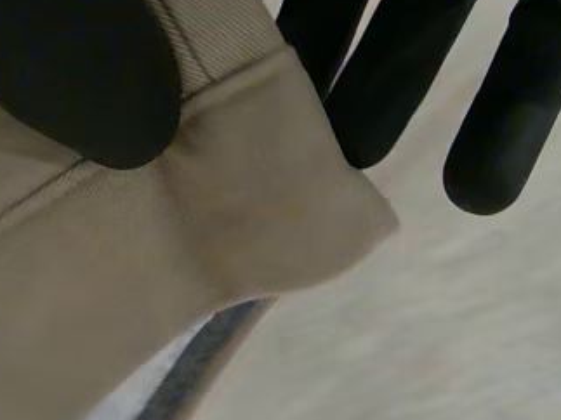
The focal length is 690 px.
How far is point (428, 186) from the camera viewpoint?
539mm

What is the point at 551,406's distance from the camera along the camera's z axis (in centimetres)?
47.8

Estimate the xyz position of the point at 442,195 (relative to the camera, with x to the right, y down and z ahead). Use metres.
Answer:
(0.126, -0.012, 0.535)

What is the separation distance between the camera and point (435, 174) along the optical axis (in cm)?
54.0

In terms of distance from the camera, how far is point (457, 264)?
20.41 inches

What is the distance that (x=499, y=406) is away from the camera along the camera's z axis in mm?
486

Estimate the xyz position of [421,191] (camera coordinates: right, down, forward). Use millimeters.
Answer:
(110, -15, 540)

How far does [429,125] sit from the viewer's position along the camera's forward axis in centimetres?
55.1

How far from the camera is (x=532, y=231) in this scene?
0.51 metres

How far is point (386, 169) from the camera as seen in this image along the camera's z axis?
1.809 feet

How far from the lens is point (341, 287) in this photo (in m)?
0.54

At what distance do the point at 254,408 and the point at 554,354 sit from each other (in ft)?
0.73

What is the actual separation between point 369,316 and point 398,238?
0.212 ft

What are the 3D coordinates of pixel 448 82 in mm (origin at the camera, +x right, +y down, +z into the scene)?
(137, -104, 558)
